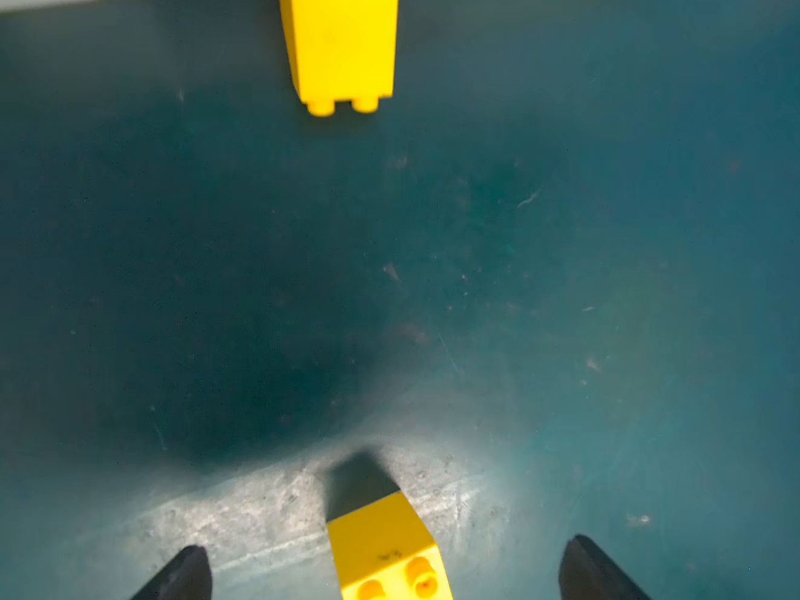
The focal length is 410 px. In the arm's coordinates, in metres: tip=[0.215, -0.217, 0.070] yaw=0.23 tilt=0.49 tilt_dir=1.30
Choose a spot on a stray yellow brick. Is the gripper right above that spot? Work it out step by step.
Stray yellow brick: at (340, 34)
Spot straight below the gripper: (333, 461)
Error right in the image ≈ -0.002 m
Error up in the image ≈ 0.131 m
Image right, in the arm's axes = (cos(yaw), sin(yaw)) = (cos(0.23), sin(0.23)) = (0.974, 0.228)
Image up, in the arm's axes = (-sin(yaw), cos(yaw)) = (-0.228, 0.974)
Move = error right · image right + error up · image up = -0.002 · (0.974, 0.228) + 0.131 · (-0.228, 0.974) = (-0.032, 0.127) m
New position = tip + move = (0.215, -0.217) + (-0.032, 0.127) = (0.183, -0.090) m
Length of the move = √((-0.032)² + 0.127²) = 0.131 m
Lined up (within 0.02 m)? 0.131 ≥ 0.02, so no
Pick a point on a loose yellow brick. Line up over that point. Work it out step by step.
Loose yellow brick: at (394, 576)
Spot straight below the gripper: (333, 461)
Error right in the image ≈ 0.013 m
Error up in the image ≈ -0.022 m
Image right, in the arm's axes = (cos(yaw), sin(yaw)) = (cos(0.23), sin(0.23)) = (0.974, 0.228)
Image up, in the arm's axes = (-sin(yaw), cos(yaw)) = (-0.228, 0.974)
Move = error right · image right + error up · image up = 0.013 · (0.974, 0.228) + (-0.022) · (-0.228, 0.974) = (0.018, -0.018) m
New position = tip + move = (0.215, -0.217) + (0.018, -0.018) = (0.233, -0.235) m
Length of the move = √(0.018² + (-0.018)²) = 0.025 m
Lined up before the move (within 0.02 m)? 0.025 ≥ 0.02, so no
